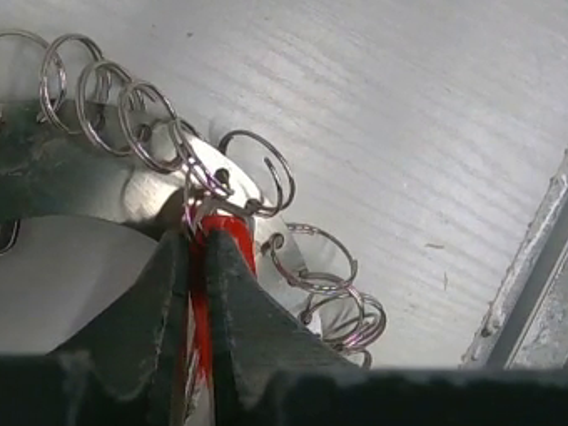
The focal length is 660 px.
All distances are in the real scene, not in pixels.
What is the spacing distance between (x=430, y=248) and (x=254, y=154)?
0.199ft

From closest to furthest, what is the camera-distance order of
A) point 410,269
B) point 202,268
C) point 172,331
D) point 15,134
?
1. point 172,331
2. point 202,268
3. point 15,134
4. point 410,269

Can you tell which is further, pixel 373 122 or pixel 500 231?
pixel 500 231

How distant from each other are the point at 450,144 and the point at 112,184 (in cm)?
9.5

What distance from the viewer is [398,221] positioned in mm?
189

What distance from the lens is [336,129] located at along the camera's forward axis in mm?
176

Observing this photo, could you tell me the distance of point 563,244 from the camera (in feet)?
0.712

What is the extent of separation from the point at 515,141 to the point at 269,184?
76 millimetres

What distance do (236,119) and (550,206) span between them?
105mm

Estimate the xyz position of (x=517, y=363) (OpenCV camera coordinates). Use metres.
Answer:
(0.073, 0.047, 0.222)

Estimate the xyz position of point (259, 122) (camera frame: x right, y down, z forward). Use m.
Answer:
(-0.006, -0.023, 0.168)

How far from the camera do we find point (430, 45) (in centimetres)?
18.0

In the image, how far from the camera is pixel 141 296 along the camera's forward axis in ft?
0.332

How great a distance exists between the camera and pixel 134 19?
0.494 feet

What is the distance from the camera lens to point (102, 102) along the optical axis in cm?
15.0

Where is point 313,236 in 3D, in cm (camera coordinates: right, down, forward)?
(0.7, 0.6, 18.1)

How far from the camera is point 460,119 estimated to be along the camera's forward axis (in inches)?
7.44

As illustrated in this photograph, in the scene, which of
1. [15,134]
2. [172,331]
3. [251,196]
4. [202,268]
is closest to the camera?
[172,331]

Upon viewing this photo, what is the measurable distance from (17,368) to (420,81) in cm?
16.3

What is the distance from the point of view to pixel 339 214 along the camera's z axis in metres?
0.182

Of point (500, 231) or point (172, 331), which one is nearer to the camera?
point (172, 331)

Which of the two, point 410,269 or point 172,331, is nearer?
point 172,331
